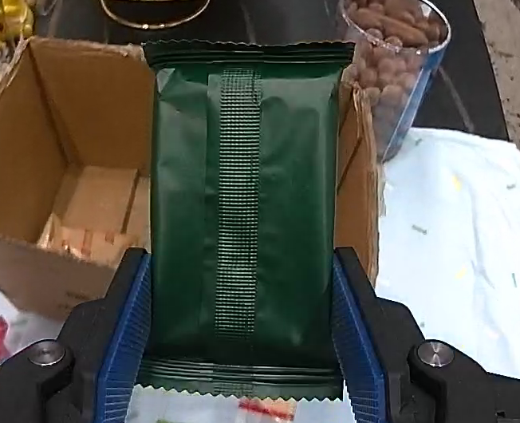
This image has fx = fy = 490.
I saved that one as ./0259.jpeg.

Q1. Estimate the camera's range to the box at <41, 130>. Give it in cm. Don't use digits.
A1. Thirty-five centimetres.

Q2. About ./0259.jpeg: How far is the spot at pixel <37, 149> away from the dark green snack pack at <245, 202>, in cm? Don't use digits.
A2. Twenty-eight centimetres.

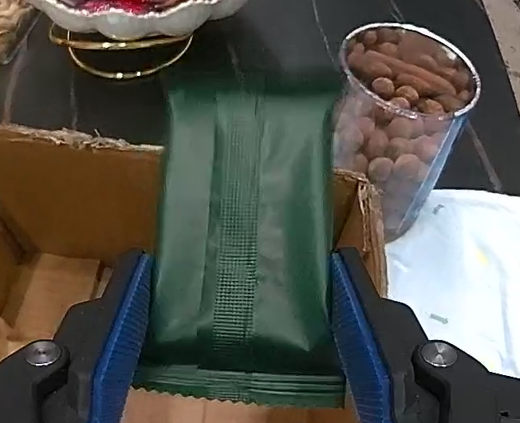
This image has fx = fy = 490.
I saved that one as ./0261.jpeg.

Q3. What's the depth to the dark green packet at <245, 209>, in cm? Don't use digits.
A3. Twelve centimetres.

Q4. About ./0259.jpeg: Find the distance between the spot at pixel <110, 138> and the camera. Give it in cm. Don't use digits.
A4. Thirty-seven centimetres.

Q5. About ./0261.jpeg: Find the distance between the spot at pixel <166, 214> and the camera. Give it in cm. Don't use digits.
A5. Twelve centimetres.

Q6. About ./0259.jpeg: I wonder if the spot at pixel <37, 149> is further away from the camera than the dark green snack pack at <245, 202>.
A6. Yes.

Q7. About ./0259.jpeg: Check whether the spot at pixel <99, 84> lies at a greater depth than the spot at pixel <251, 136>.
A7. Yes.

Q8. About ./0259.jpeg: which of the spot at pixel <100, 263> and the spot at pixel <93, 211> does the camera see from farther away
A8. The spot at pixel <93, 211>.

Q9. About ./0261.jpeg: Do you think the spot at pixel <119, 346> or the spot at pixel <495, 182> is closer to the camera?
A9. The spot at pixel <119, 346>.

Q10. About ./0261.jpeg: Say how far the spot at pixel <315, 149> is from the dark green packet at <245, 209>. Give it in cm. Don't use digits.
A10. Two centimetres.

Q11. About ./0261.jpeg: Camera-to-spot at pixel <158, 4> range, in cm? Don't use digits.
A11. Forty centimetres.

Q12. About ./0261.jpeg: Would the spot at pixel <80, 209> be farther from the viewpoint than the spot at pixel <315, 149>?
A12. Yes.

